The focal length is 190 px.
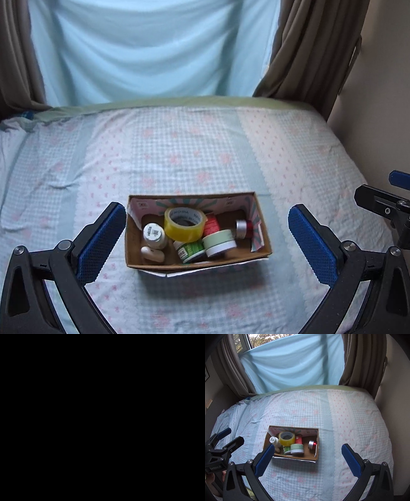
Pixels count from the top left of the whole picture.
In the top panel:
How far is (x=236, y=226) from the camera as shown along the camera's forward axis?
466 millimetres

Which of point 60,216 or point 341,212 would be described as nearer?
point 60,216

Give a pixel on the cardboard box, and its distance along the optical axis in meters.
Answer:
(196, 263), 0.386 meters

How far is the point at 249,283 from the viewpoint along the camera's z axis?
42.5cm

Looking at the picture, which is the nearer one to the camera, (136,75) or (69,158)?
(69,158)

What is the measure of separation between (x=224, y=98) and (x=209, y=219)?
23.12 inches

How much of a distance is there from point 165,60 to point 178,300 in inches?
39.36

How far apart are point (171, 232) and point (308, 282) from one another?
0.408m

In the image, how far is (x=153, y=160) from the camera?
0.617 meters

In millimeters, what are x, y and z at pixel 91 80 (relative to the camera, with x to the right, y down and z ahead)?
(-633, -463, 849)

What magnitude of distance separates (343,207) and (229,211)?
0.440m

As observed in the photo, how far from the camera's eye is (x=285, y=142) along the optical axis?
28.50 inches

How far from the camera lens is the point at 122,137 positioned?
659 millimetres

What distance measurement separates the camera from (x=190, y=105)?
2.611ft

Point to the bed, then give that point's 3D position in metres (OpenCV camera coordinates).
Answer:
(52,177), at (-0.533, 0.051, 0.518)

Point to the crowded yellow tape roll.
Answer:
[184,224]

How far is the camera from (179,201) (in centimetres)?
46.4

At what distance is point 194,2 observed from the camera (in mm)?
642

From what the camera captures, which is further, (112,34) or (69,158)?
(112,34)

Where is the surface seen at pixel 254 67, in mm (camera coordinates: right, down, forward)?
(284, -566, 979)
